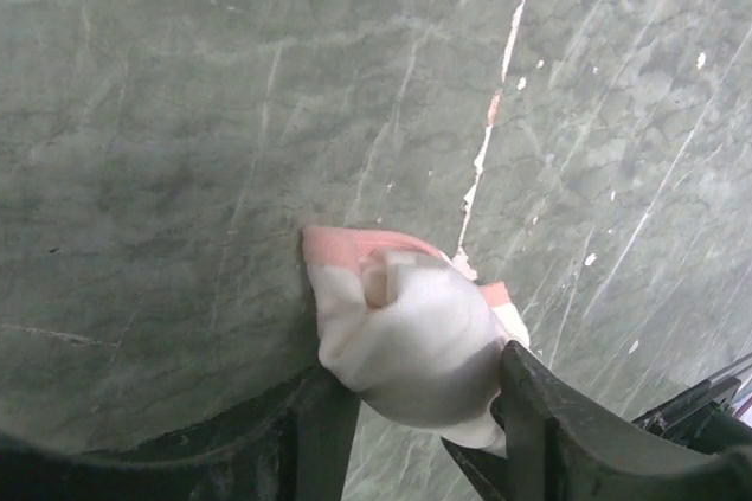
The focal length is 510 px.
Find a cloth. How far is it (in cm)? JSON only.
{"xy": [417, 328], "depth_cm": 12.0}
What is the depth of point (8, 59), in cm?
7.7
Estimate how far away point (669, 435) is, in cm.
41.6
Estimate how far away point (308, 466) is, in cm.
9.6
